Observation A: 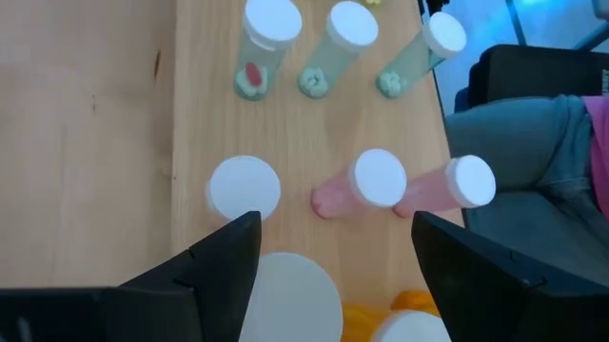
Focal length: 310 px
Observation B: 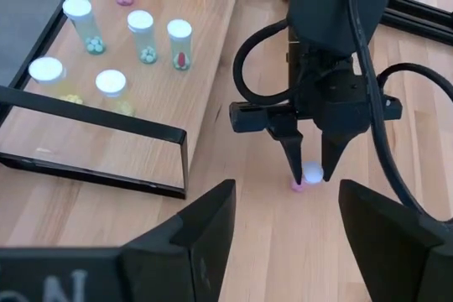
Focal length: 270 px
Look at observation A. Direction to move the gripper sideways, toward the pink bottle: right.
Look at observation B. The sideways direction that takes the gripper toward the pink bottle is right.
